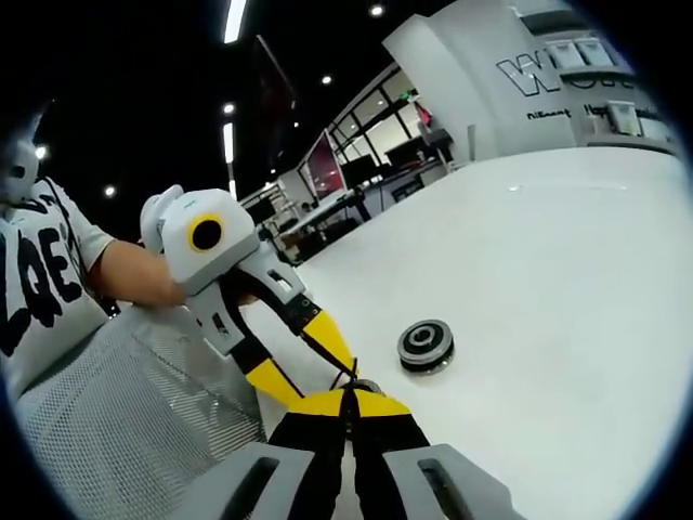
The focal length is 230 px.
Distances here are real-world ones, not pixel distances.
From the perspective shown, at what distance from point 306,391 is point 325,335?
0.084 m

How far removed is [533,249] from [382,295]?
194 millimetres

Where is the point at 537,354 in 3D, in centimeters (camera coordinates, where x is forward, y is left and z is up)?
(10.7, -12.4, -5.2)

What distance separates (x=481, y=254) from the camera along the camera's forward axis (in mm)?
247

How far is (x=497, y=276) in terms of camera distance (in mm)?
197

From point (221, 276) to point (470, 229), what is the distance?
34.3 centimetres

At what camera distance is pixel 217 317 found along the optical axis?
0.487 ft

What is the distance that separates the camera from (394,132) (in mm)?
3072

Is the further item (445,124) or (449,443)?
(445,124)

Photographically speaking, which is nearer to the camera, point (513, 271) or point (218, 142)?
point (513, 271)

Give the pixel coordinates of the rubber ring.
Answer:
(370, 386)

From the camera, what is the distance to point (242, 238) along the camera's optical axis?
0.527 feet

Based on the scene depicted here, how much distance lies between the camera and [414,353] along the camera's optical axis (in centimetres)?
15.0

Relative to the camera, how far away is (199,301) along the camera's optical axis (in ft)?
0.501

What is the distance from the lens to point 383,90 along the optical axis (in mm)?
2646

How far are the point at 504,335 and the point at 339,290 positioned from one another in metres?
0.257

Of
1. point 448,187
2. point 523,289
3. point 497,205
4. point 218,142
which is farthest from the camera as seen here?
point 218,142

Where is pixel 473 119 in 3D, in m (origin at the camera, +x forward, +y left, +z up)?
(1.499, -1.135, 1.428)
